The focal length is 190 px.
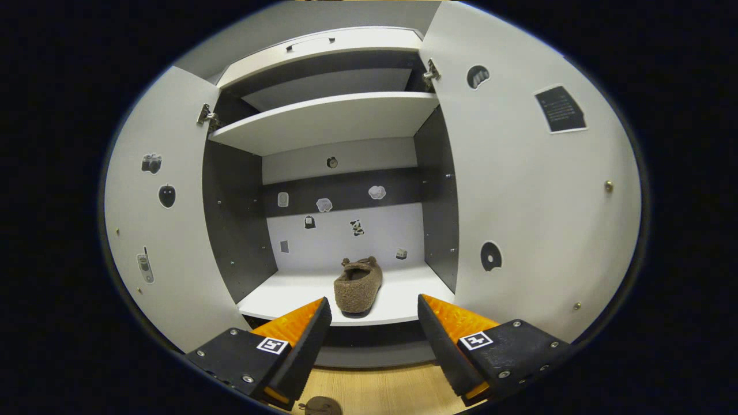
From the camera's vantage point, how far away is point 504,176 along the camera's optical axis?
155 millimetres

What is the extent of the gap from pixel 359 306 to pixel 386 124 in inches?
19.11

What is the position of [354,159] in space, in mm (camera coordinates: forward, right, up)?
(580, -52, 194)

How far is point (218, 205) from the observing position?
338mm

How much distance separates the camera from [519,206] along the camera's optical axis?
137mm

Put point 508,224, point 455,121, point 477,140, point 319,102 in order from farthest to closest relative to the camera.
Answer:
point 319,102 > point 455,121 > point 477,140 > point 508,224

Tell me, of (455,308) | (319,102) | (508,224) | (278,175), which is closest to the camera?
(455,308)

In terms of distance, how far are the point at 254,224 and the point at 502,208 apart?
0.621 meters

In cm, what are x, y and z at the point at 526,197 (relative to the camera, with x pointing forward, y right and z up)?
(12.6, 14.6, 1.6)

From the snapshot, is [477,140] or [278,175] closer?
[477,140]

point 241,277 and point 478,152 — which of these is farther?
point 241,277

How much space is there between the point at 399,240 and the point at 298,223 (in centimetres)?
35.0

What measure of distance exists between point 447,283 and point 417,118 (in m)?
0.465

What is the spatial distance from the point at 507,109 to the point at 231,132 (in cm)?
50.2

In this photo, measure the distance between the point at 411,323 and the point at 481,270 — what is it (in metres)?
0.409

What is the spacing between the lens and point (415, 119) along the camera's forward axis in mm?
399

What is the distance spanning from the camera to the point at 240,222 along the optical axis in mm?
428

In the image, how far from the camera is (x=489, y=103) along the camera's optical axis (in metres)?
0.139

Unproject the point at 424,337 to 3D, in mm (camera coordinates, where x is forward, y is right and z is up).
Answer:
(397, 157, -410)

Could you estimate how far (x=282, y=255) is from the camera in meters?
0.606

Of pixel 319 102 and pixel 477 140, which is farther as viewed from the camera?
pixel 319 102

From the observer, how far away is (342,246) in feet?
1.995

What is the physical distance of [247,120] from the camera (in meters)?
0.282
